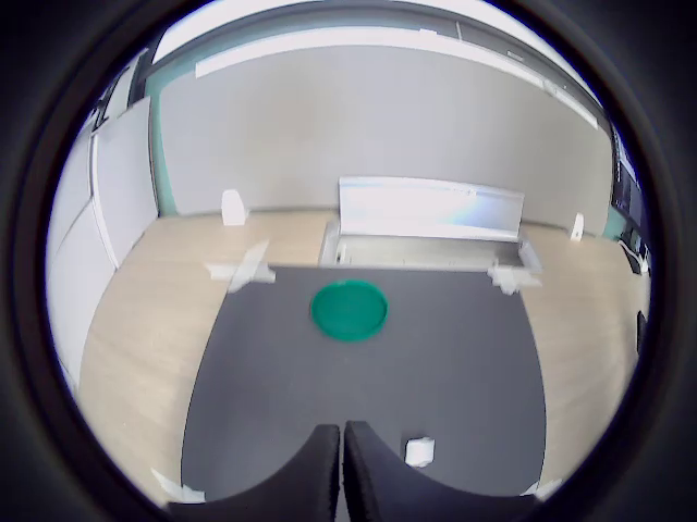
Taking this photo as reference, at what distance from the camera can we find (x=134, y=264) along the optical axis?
17.24 inches

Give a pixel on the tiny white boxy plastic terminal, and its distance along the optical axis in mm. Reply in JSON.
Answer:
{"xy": [418, 452], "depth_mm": 211}

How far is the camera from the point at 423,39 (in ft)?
0.929

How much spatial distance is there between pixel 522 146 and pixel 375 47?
0.925ft

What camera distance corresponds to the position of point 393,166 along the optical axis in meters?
0.445

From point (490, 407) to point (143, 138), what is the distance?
2.453 ft

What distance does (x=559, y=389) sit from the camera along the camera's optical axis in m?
0.234

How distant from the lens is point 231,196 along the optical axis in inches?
19.54

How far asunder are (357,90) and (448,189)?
0.207 m

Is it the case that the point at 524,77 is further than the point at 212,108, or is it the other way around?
the point at 212,108

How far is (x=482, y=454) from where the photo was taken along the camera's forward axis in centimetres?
20.2

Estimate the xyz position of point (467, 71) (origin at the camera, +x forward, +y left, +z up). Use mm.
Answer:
(310, -173, 297)

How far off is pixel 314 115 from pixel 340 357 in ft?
1.087

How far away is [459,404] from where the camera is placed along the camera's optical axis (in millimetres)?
253

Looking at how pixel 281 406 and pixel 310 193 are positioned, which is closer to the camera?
pixel 281 406

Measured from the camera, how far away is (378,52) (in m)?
0.314

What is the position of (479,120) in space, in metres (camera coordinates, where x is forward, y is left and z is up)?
(0.368, -0.195, 0.228)

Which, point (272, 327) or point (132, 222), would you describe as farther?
point (132, 222)
